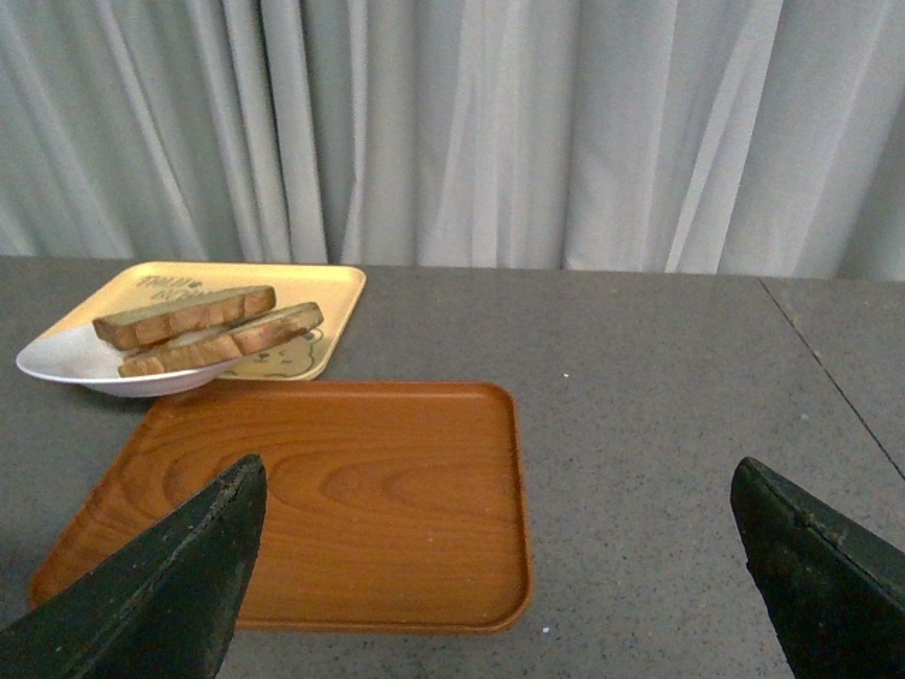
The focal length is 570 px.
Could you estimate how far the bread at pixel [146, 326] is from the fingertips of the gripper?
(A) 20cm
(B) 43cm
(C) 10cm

B

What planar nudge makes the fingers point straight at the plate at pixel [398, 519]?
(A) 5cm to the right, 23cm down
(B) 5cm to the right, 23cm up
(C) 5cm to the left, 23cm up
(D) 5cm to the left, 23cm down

D

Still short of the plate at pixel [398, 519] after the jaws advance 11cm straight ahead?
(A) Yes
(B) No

A

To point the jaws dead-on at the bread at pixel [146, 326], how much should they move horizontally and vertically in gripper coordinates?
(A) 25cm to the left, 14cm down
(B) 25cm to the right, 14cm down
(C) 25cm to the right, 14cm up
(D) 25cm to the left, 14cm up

A

